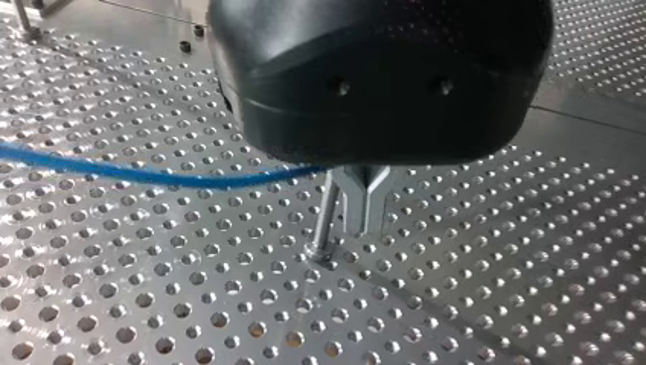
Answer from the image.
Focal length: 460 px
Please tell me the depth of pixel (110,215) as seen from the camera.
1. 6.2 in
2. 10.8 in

2

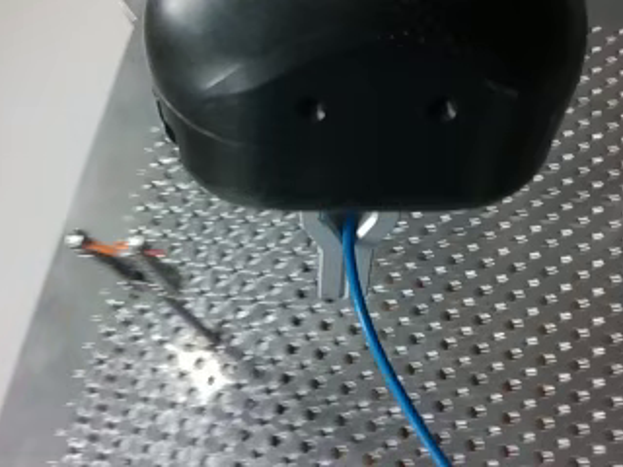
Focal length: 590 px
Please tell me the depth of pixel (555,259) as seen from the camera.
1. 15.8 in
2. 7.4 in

1

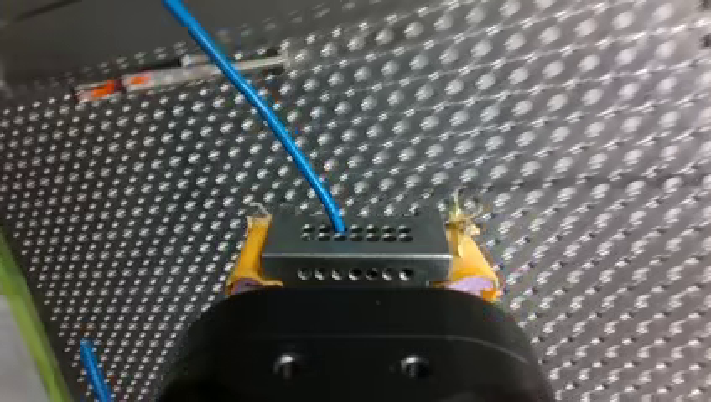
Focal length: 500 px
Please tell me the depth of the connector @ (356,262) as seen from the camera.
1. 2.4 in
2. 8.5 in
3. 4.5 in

3

